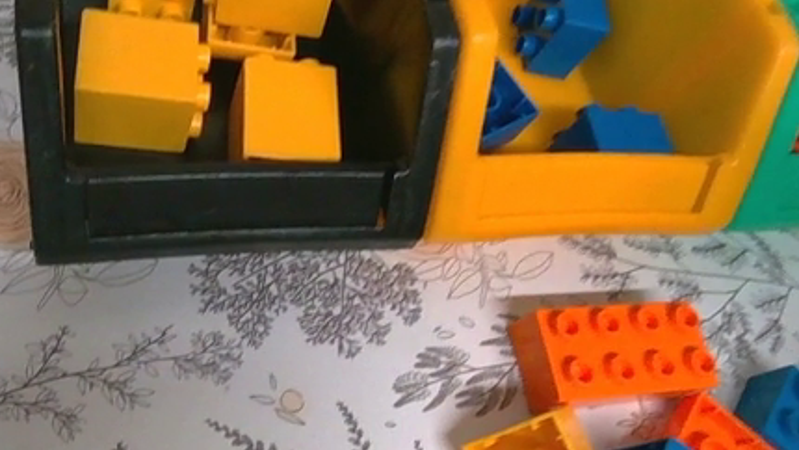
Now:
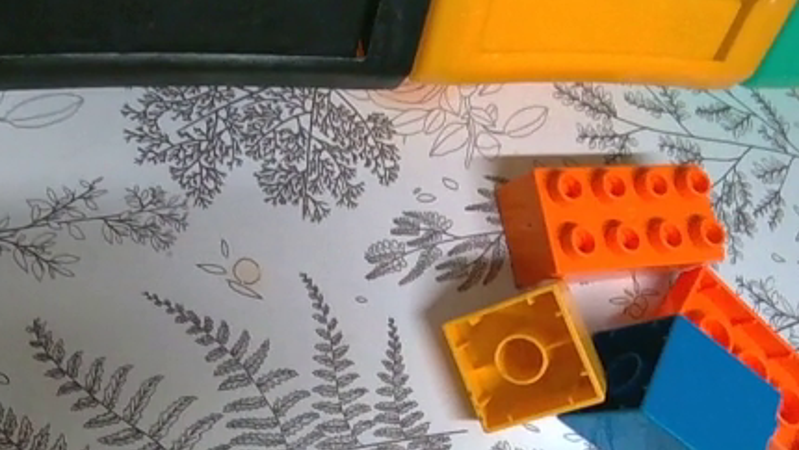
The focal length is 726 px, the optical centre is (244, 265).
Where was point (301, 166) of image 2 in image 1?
[337, 311]
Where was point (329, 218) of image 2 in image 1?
[361, 354]
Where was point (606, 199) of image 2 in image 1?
[602, 335]
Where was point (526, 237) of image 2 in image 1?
[535, 367]
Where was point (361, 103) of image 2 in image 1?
[386, 256]
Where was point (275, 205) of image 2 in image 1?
[315, 344]
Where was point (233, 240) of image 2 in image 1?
[279, 375]
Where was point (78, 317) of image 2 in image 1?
[153, 440]
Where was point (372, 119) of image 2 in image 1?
[397, 269]
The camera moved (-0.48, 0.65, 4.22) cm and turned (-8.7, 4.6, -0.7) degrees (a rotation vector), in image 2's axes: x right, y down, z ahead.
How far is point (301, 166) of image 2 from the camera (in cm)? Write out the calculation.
Match in image 1: (337, 311)
Lens distortion: small
Without the rotation = (337, 311) rotated by (8.7, -4.6, 0.7) degrees = (278, 201)
Shift in y = 201 − 166 = 35 px
Pixels from centre = 201 − 265 = -64 px
Depth = (focal length × move down − pixels from centre × move ahead) ÷ shift = (726 × 0.65 − (-64) × 4.22) ÷ 35 = (471.9 − (-270.08)) ÷ 35 = 741.98 ÷ 35 = 21.2 cm
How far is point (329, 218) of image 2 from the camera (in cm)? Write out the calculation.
Match in image 1: (361, 354)
Lens distortion: small
Without the rotation = (361, 354) rotated by (8.7, -4.6, 0.7) degrees = (301, 244)
Shift in x = 301 − 329 = -28 px
Pixels from centre = 301 − 244 = 57 px
Depth = (focal length × move right − pixels from centre × move ahead) ÷ shift = (726 × (-0.48) − 57 × 4.22) ÷ (-28) = (-348.48 − 240.54) ÷ (-28) = -589.02 ÷ (-28) = 21.0 cm
